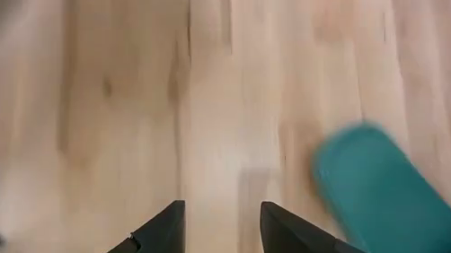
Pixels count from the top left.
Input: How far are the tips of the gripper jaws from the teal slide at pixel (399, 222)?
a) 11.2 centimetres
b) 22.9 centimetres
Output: b
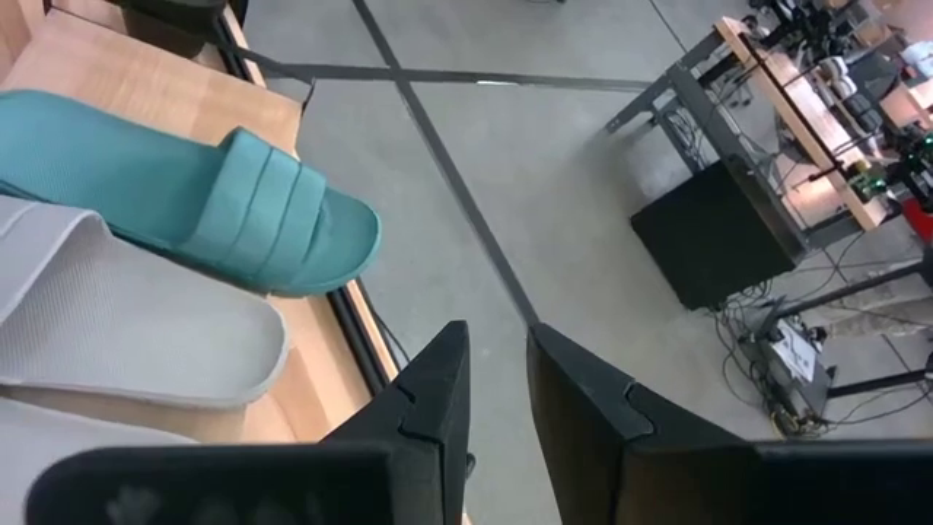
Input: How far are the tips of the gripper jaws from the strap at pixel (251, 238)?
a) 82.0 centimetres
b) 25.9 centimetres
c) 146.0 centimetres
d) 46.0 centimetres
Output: b
